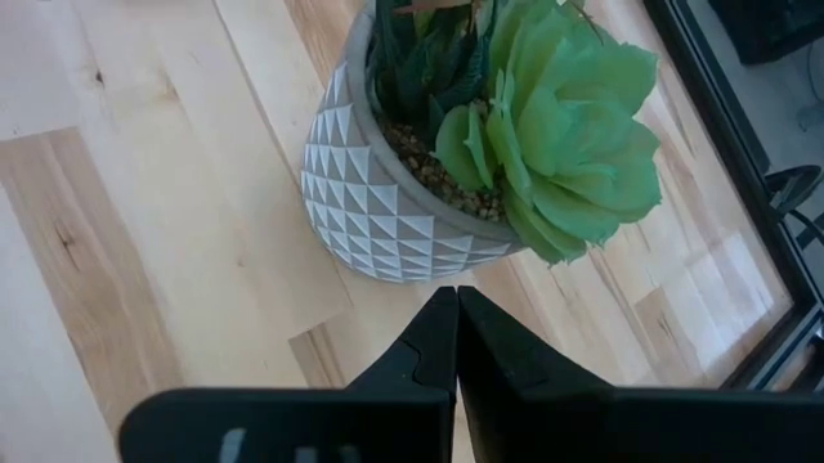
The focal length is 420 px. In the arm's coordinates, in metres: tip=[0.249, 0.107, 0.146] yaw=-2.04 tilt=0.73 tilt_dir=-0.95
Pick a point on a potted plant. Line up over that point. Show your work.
Potted plant: pixel (482, 148)
Spot straight below the gripper: (332, 333)
Gap right in the image: about 0.014 m
Gap up in the image: about 0.051 m
Image right, in the arm's axes = (cos(yaw), sin(yaw)) = (cos(-2.04), sin(-2.04)) = (-0.452, -0.892)
Image up, in the arm's axes = (-sin(yaw), cos(yaw)) = (0.892, -0.452)
Move = gap right * image right + gap up * image up = 0.014 * (-0.452, -0.892) + 0.051 * (0.892, -0.452) = (0.039, -0.036) m
New position = tip + move = (0.249, 0.107) + (0.039, -0.036) = (0.288, 0.071) m
Length of the move = sqrt(0.039^2 + (-0.036)^2) = 0.053 m
Lined up to begin with (within 0.02 m)? 0.053 >= 0.02, so no
